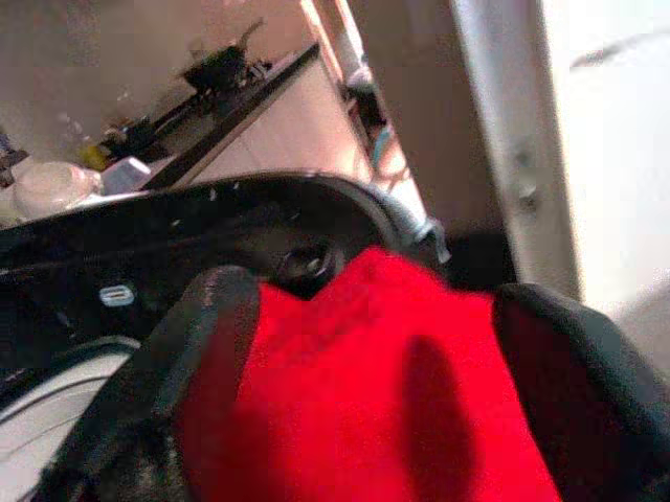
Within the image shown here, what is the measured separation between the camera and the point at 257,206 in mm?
261

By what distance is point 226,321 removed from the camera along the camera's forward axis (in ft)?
0.258

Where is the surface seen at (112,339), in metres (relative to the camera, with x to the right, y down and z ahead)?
(-0.195, 0.076, 0.363)

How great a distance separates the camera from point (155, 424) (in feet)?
0.190

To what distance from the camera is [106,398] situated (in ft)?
0.200

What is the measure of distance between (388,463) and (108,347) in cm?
34.3

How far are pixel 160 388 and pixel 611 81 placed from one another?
28.9cm

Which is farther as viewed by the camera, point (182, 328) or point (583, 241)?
point (583, 241)

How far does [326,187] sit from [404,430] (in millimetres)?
155

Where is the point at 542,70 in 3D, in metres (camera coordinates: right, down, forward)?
(0.118, -0.105, 0.246)

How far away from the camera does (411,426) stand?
10.7 cm

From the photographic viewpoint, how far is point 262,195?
25.8 centimetres

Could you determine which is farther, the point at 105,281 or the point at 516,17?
the point at 105,281

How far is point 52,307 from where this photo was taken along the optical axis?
1.223 feet

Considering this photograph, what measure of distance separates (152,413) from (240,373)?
29 mm

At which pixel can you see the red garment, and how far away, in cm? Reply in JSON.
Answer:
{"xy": [366, 388], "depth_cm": 11.7}

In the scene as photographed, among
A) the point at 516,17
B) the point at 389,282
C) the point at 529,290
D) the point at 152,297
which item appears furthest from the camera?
the point at 152,297

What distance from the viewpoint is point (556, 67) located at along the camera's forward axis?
9.73 inches
